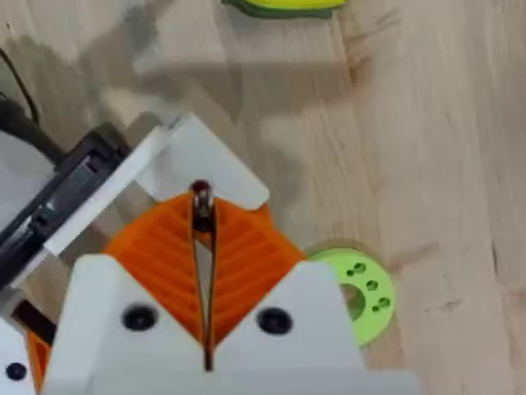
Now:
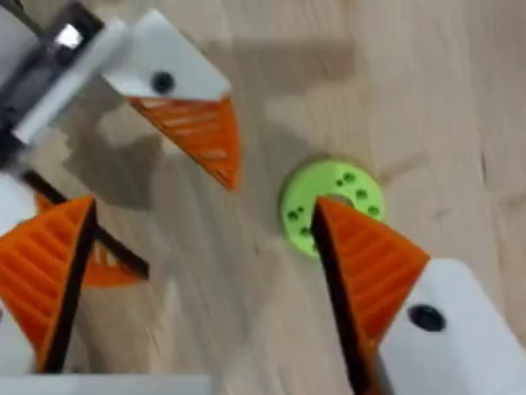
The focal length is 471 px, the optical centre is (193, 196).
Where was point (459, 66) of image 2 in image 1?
[471, 158]
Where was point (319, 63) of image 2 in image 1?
[330, 151]
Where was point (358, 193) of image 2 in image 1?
[368, 284]
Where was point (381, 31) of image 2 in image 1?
[392, 122]
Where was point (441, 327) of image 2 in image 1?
on the gripper
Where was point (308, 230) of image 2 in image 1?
hidden
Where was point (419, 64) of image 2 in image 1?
[431, 156]
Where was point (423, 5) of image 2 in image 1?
[435, 99]
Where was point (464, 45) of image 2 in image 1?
[476, 139]
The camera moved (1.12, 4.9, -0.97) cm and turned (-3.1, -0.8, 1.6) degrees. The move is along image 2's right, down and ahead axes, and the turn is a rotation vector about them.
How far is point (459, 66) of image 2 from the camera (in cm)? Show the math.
In image 1: (471, 158)
Lens distortion: small
With the camera's turn undone = (471, 158) rotated by (3.1, 0.8, -1.6) degrees = (480, 124)
Parallax in y = 124 − 66 = 58 px
Pixels from centre = 124 − 196 = -72 px
Depth = (focal length × move down − pixels from centre × move ahead) / parallax = (471 × 4.9 − (-72) × (-0.97)) / 58 = (2307.9 − 69.84) / 58 = 2238.06 / 58 = 38.6 cm
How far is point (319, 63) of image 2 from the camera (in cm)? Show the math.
In image 1: (330, 151)
Lens distortion: small
With the camera's turn undone = (330, 151) rotated by (3.1, 0.8, -1.6) degrees = (336, 121)
Parallax in y = 121 − 63 = 58 px
Pixels from centre = 121 − 196 = -75 px
Depth = (focal length × move down − pixels from centre × move ahead) / parallax = (471 × 4.9 − (-75) × (-0.97)) / 58 = (2307.9 − 72.75) / 58 = 2235.15 / 58 = 38.5 cm
